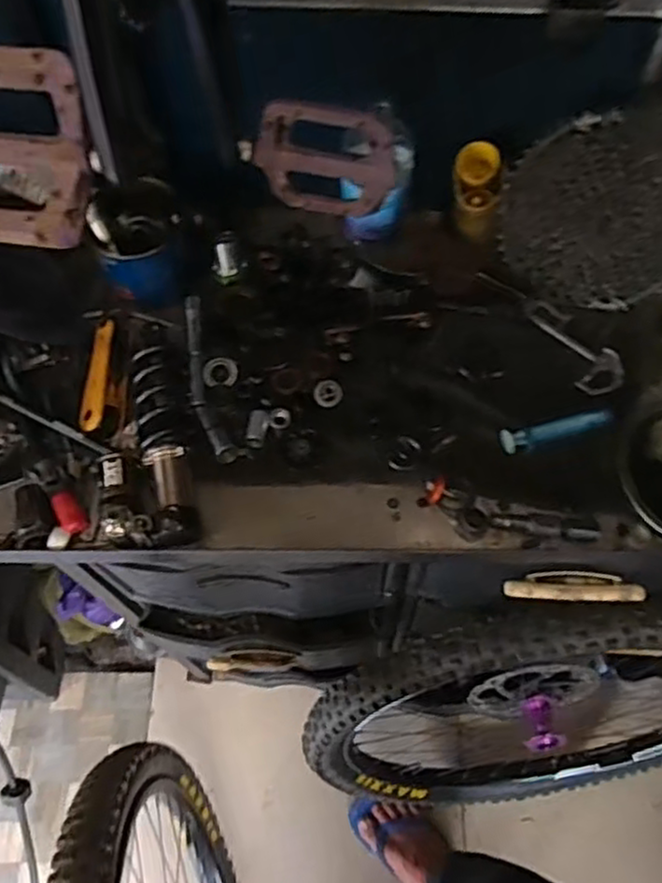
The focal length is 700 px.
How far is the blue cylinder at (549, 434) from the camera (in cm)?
68.3
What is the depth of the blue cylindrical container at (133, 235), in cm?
73.0
